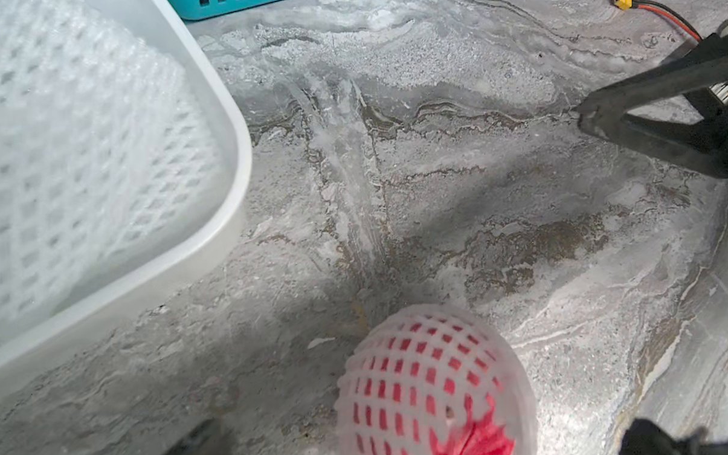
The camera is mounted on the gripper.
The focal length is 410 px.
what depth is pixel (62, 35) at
180 millimetres
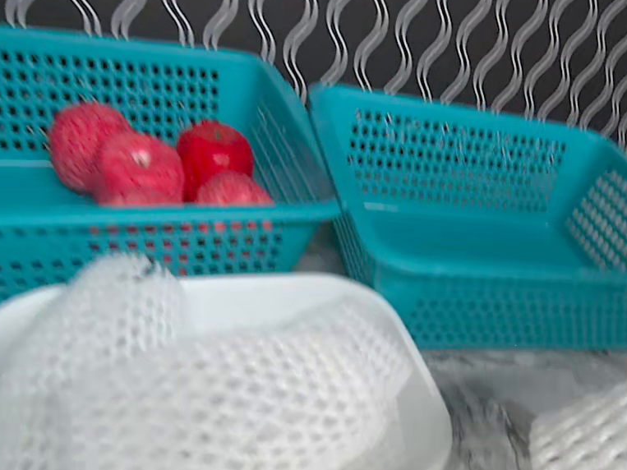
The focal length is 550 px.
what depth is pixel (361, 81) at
649 millimetres
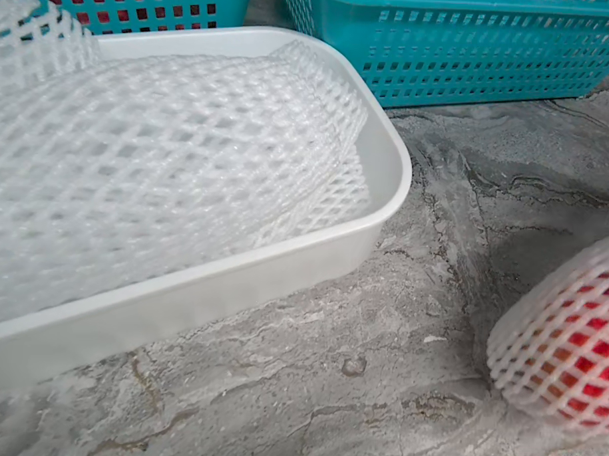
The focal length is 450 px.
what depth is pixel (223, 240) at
190 millimetres
